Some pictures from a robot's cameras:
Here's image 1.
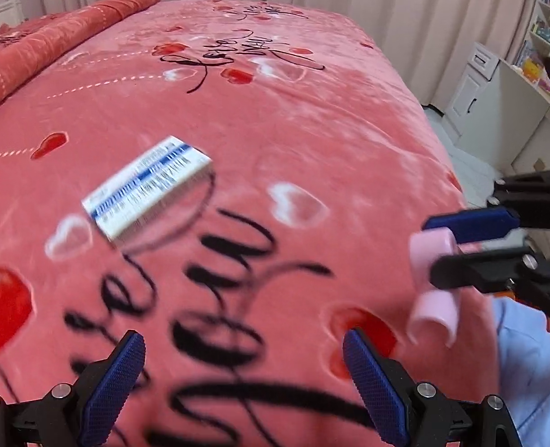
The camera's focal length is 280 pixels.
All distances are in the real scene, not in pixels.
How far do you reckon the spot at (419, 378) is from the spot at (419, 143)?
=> The segment joining the spot at (419, 378) and the spot at (419, 143) has a length of 323 mm.
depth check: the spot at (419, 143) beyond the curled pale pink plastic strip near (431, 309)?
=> Yes
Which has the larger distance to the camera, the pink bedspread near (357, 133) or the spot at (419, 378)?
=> Given the pink bedspread near (357, 133) and the spot at (419, 378), the farther one from the lens is the pink bedspread near (357, 133).
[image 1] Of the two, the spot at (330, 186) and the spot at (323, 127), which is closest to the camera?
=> For the spot at (330, 186) versus the spot at (323, 127), closer to the camera is the spot at (330, 186).
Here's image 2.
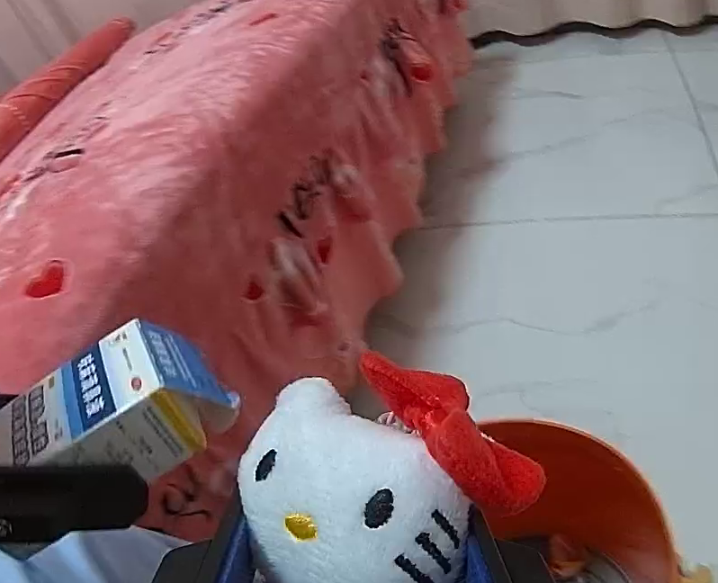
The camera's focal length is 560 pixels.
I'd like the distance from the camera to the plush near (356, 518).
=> Seen from the camera, the plush near (356, 518) lies at a depth of 97 mm.
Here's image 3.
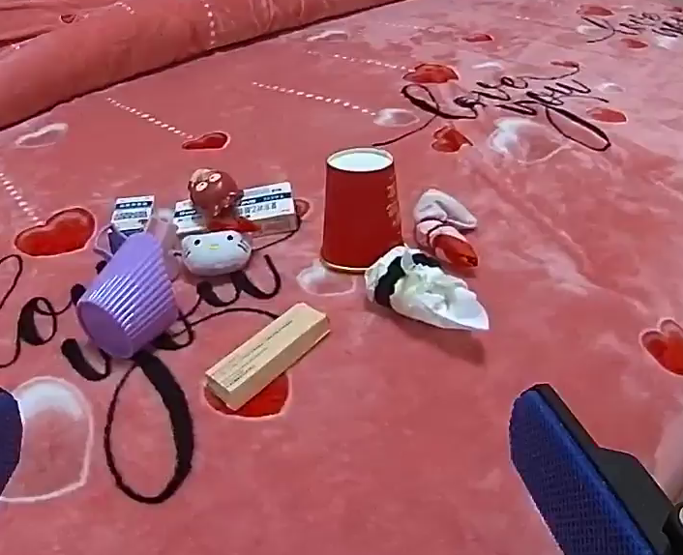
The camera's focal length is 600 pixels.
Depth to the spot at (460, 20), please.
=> The distance between the lens and the spot at (460, 20) is 1128 mm.
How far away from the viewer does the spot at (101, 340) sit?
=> Looking through the camera, the spot at (101, 340) is about 401 mm away.
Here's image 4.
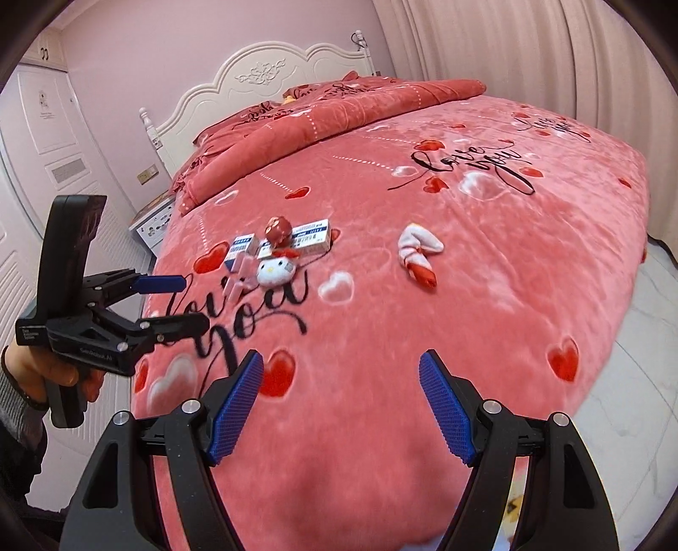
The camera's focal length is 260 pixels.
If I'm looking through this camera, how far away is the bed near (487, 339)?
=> The z-distance from the camera to the bed near (487, 339) is 212 mm.
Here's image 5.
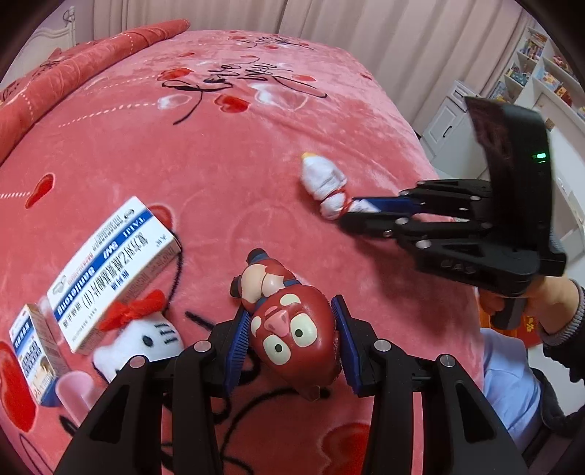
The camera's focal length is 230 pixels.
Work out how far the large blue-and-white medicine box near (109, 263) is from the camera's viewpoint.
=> The large blue-and-white medicine box near (109, 263) sits 112 mm from the camera.
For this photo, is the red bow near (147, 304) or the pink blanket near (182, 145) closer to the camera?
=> For the red bow near (147, 304) versus the pink blanket near (182, 145), closer to the camera is the red bow.
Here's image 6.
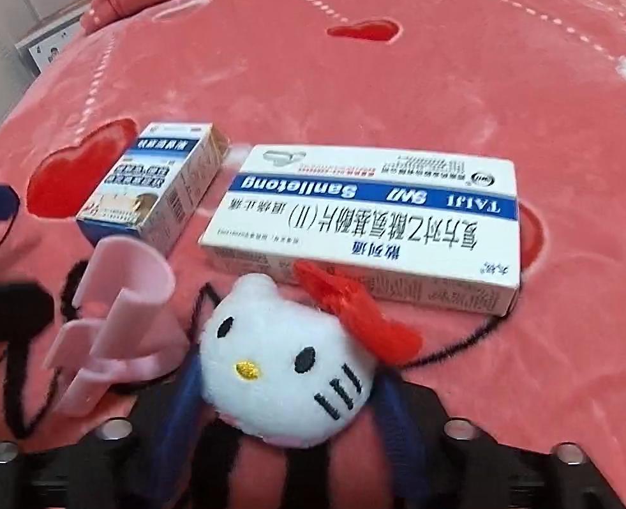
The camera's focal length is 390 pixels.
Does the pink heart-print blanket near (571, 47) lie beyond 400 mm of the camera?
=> No
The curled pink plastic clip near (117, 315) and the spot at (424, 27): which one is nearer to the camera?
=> Of the spot at (424, 27) and the curled pink plastic clip near (117, 315), the one nearer the lens is the curled pink plastic clip near (117, 315).
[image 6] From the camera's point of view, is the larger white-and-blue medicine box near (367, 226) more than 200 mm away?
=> No
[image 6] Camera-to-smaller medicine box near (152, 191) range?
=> The camera is separated from the smaller medicine box near (152, 191) by 145 mm.
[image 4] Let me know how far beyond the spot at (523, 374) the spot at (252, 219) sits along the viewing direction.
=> How much farther the spot at (252, 219) is than the spot at (523, 374) from the camera: 341 mm.
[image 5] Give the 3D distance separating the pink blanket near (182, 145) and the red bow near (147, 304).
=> The direct distance between the pink blanket near (182, 145) and the red bow near (147, 304) works out to 174 mm.
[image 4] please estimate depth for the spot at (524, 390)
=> Looking through the camera, the spot at (524, 390) is about 174 mm away.
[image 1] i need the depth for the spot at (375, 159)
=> The distance from the camera to the spot at (375, 159) is 296 mm.
